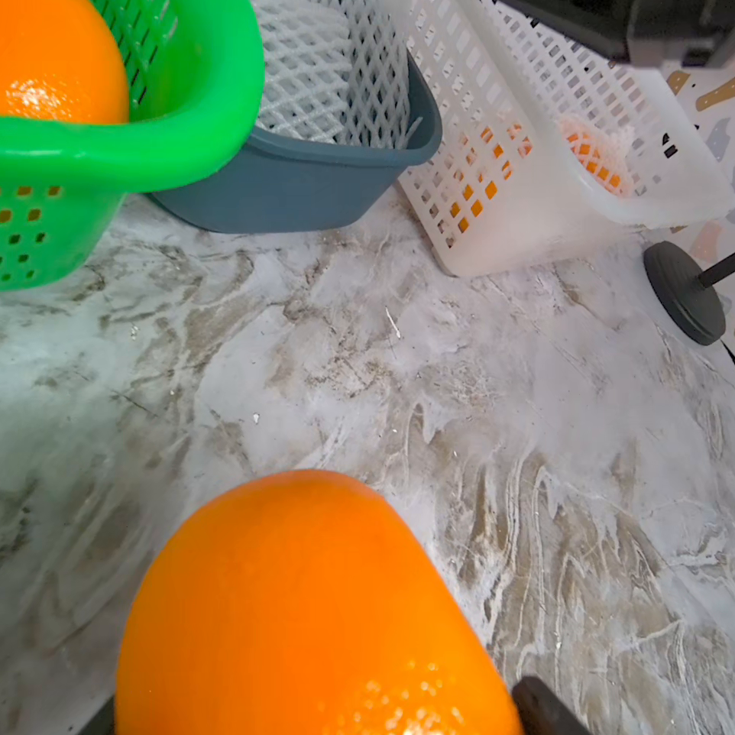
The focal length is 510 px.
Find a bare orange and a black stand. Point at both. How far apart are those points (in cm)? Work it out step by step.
Bare orange: at (317, 636), depth ~ 7.1 cm
Black stand: at (685, 289), depth ~ 51.7 cm
Offset in the image plane ~ 39.1 cm
Depth offset = 51.7 - 7.1 = 44.6 cm
Distance = sqrt(offset in the image plane**2 + depth offset**2) = sqrt(39.1**2 + 44.6**2) = 59.3 cm
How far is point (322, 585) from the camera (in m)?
0.075
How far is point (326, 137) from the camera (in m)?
0.229
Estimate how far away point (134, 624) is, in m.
0.081
